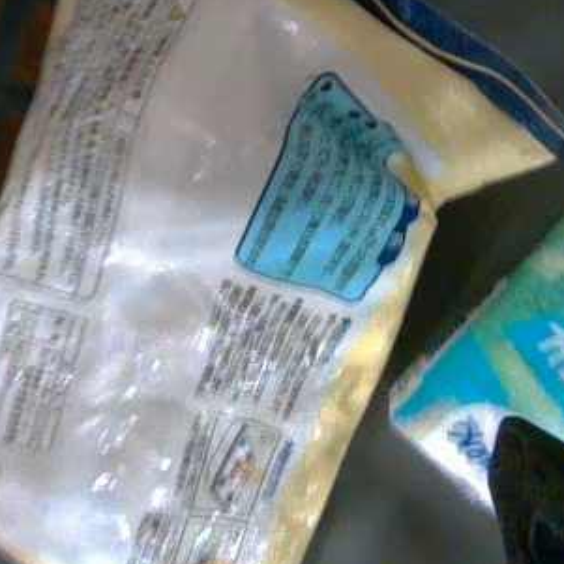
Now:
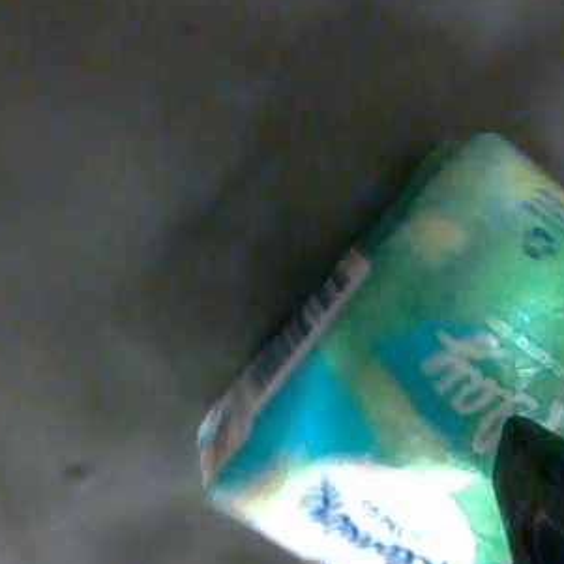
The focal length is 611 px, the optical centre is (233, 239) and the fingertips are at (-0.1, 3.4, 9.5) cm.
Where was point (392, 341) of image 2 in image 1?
[518, 327]
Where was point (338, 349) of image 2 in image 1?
[482, 330]
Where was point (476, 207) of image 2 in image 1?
out of view
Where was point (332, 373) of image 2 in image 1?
[477, 346]
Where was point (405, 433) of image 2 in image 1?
[527, 393]
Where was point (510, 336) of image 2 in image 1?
out of view
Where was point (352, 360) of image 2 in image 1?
[491, 338]
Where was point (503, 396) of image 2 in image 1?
out of view
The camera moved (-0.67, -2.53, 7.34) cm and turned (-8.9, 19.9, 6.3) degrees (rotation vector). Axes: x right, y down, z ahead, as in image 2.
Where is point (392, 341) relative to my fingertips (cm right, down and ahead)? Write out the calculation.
Same point in image 1: (518, 327)
Lens distortion: small
With the camera's turn undone = (518, 327) rotated by (8.9, -19.9, -6.3) degrees = (289, 210)
Shift in y = 210 - 341 = -131 px
Pixels from centre = 210 - 239 = -29 px
Depth = (focal length * move down - pixels from centre * move ahead) / shift = (611 * (-2.53) - (-29) * 7.34) / (-131) = (-1545.83 - (-212.86)) / (-131) = -1332.97 / (-131) = 10.2 cm
Right of the camera = (x - centre x) * depth / focal length = (392 - 233) * 10.2 / 611 = 2.7 cm
Down from the camera = (y - centre y) * depth / focal length = (341 - 239) * 10.2 / 611 = 1.7 cm
Offset = (right, down, depth) - fingertips = (2.7, 1.7, 10.2) - (-0.1, 3.4, 9.5) = (2.8, -1.7, 0.7) cm
If I closed now, would that point be between the fingertips? maybe
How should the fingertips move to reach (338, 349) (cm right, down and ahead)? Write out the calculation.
Same point in image 1: (482, 330)
Lens distortion: small
With the camera's turn undone = (482, 330) rotated by (8.9, -19.9, -6.3) degrees = (259, 216)
Shift in y = 216 - 349 = -133 px
Pixels from centre = 216 - 239 = -23 px
Depth = (focal length * move down - pixels from centre * move ahead) / shift = (611 * (-2.53) - (-23) * 7.34) / (-133) = (-1545.83 - (-168.82)) / (-133) = -1377.01 / (-133) = 10.4 cm
Right of the camera = (x - centre x) * depth / focal length = (338 - 233) * 10.4 / 611 = 1.8 cm
Down from the camera = (y - centre y) * depth / focal length = (349 - 239) * 10.4 / 611 = 1.9 cm
Offset = (right, down, depth) - fingertips = (1.8, 1.9, 10.4) - (-0.1, 3.4, 9.5) = (1.9, -1.5, 0.9) cm
If I closed now, would that point be between the fingertips? maybe
